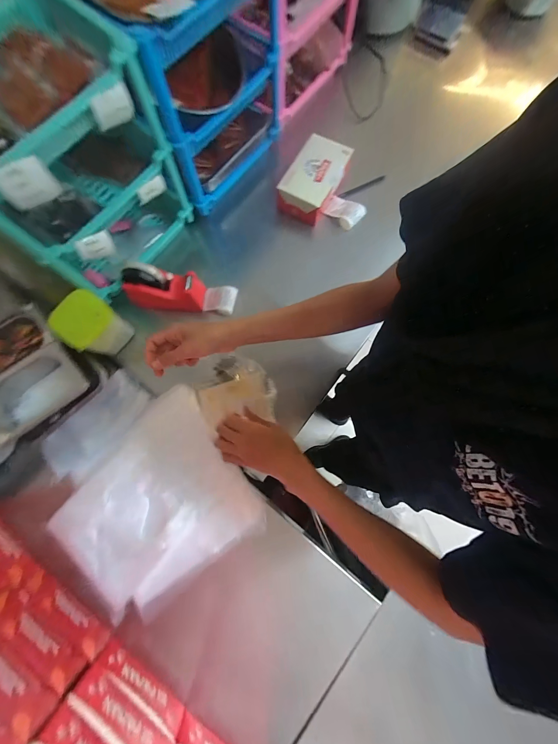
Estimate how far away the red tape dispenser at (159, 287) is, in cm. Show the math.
Edge pixels: (121, 281), (205, 297)
Physical span: about 18.1 cm
Apparent span = sqrt((205 - 121)^2 + (297 - 281)^2) = 86 px
Focal length: about 270 px
Depth = focal length * physical span / apparent span = 270 * 18.1 / 86 = 56.8 cm
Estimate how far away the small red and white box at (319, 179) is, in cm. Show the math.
Edge pixels: (336, 142), (289, 216)
Physical span: about 20.5 cm
Apparent span = sqrt((336 - 289)^2 + (216 - 142)^2) = 88 px
Depth = focal length * physical span / apparent span = 270 * 20.5 / 88 = 62.9 cm
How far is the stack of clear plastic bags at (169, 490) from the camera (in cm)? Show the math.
Edge pixels: (60, 546), (212, 431)
Physical span: about 35.5 cm
Apparent span = sqrt((212 - 60)^2 + (546 - 431)^2) = 191 px
Depth = focal length * physical span / apparent span = 270 * 35.5 / 191 = 50.2 cm
